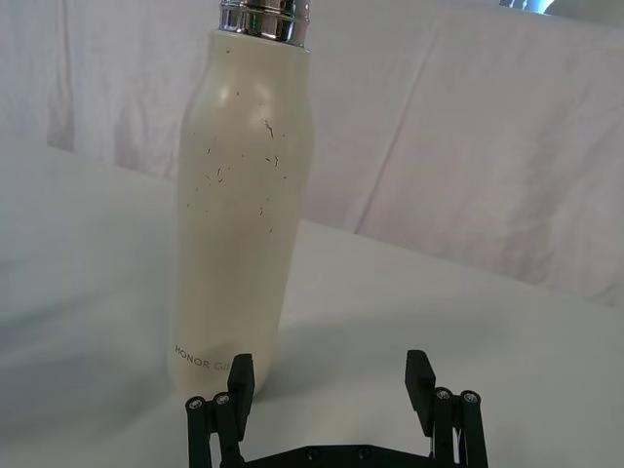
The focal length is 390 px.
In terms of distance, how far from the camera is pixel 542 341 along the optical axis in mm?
373

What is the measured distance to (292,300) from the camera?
354 mm

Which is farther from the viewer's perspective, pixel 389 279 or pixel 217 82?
pixel 389 279

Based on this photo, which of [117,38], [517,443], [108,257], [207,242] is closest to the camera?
[207,242]

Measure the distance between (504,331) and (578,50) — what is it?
345 mm

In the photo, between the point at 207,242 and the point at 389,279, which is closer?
the point at 207,242

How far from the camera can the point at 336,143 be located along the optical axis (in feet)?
1.781

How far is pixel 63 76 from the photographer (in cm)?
62.3

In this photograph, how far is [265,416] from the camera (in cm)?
23.4

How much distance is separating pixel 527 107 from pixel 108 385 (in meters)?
0.529

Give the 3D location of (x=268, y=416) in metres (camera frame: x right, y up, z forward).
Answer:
(-0.029, -0.108, 0.234)

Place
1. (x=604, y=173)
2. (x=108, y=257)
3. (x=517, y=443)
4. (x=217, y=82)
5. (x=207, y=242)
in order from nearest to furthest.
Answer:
(x=217, y=82) < (x=207, y=242) < (x=517, y=443) < (x=108, y=257) < (x=604, y=173)

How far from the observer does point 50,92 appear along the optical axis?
63.9cm

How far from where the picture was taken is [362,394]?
0.872 feet

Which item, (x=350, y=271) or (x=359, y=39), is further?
(x=359, y=39)

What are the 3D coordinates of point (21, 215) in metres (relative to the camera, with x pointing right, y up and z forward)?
(-0.306, 0.025, 0.397)

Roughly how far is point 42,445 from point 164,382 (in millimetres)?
66

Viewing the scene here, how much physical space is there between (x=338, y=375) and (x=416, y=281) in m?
0.196

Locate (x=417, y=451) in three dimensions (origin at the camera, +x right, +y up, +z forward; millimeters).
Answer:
(63, -129, 233)

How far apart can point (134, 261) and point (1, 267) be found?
0.099 m

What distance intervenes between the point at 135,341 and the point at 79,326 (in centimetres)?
4.2

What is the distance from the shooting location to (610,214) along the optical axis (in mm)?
501

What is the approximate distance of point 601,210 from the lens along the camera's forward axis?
1.647 ft
